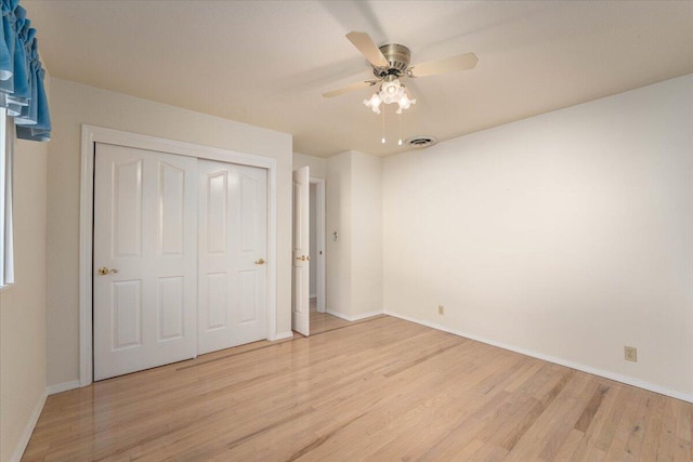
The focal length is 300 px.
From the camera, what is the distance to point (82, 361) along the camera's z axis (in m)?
2.43

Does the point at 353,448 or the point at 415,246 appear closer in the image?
the point at 353,448

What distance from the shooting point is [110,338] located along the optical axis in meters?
2.58

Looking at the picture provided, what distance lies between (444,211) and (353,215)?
126cm

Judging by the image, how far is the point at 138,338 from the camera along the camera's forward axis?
2.71 m

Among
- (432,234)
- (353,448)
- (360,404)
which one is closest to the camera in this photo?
(353,448)

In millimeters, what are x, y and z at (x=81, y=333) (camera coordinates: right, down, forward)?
(-2152, 836, 2426)

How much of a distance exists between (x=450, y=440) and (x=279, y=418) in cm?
112

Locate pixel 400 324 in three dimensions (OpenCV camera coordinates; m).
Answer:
(0.75, 1.30, 4.16)

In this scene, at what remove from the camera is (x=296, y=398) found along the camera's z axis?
2.29 metres

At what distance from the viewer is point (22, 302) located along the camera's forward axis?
178 centimetres

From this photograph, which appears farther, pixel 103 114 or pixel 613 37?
pixel 103 114

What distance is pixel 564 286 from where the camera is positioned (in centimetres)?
288

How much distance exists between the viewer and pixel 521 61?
2084mm

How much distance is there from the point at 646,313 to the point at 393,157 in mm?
3272

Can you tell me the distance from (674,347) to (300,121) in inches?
150

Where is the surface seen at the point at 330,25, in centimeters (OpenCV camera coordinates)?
(-9, -120, 174)

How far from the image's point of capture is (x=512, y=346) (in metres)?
3.23

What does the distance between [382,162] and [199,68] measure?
9.90 feet

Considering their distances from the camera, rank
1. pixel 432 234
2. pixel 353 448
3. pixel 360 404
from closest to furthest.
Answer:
pixel 353 448 → pixel 360 404 → pixel 432 234

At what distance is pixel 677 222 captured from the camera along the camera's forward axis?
233cm

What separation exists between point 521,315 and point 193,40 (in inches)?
147

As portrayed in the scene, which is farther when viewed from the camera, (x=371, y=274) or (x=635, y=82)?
(x=371, y=274)
